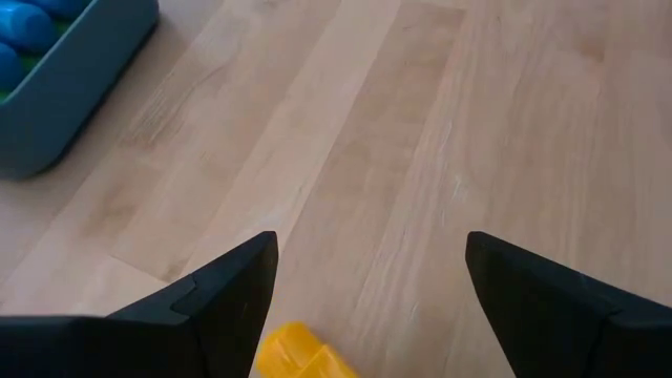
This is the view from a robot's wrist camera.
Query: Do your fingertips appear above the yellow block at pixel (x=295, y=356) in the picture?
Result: yes
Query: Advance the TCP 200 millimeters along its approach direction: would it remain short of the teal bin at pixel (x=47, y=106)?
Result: no
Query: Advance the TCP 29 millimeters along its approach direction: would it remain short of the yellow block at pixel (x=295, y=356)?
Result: no
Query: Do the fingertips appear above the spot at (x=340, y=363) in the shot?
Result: yes
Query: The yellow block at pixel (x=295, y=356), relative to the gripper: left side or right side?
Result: left
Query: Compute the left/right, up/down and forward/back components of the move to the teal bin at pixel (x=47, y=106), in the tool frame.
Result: left by 18.2 centimeters, up by 3.5 centimeters and forward by 10.6 centimeters
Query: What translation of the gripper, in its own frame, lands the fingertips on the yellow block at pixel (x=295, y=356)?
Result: left by 2.8 centimeters, down by 5.7 centimeters and forward by 1.3 centimeters
